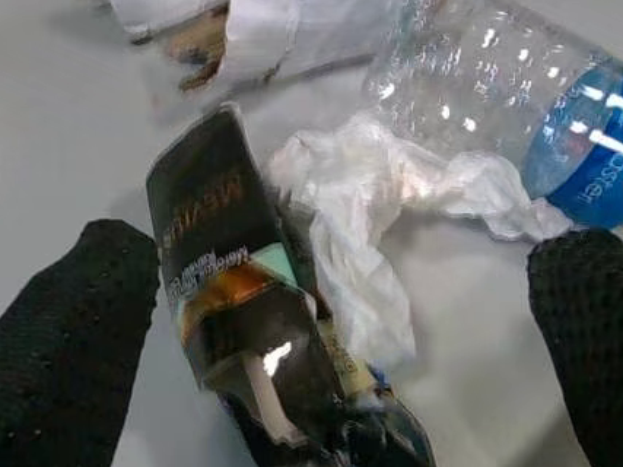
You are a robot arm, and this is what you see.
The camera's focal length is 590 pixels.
- Relative to point 304,422, how far back does point 616,226 sit?
- Approximately 1.9 inches.
- What's the distance from my viewpoint to point 596,450?
- Around 3.1 inches.
- how far away is point 269,456 from the camera in this shot
- Depth: 5.2 inches.
- distance from point 296,279 to point 241,304?
- I get 0.5 inches.
